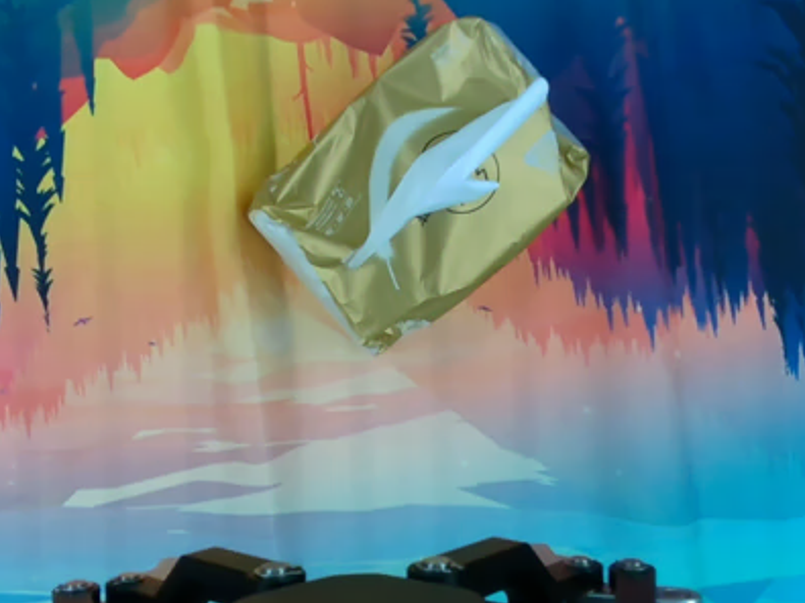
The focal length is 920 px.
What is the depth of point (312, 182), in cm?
40.7
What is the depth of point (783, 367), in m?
0.44
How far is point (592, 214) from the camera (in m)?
0.44
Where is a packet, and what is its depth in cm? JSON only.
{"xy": [439, 174], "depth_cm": 35.3}
